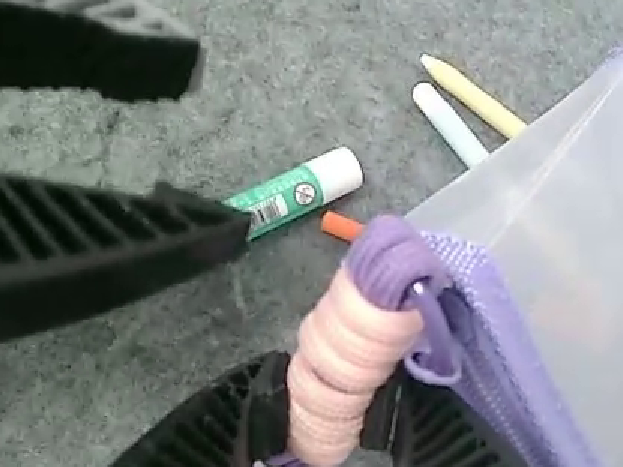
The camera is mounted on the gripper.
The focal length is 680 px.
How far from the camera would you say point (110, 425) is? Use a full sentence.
Along the camera's viewing axis, point (110, 425) is 26.3 centimetres out.
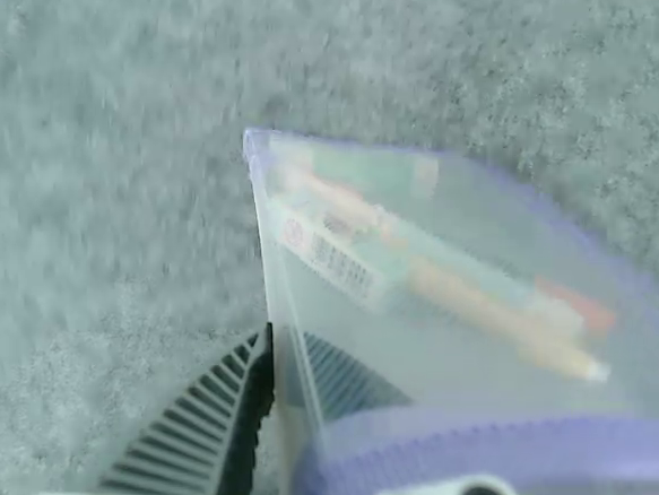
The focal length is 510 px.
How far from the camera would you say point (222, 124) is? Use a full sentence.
Along the camera's viewing axis, point (222, 124) is 26.2 centimetres out.
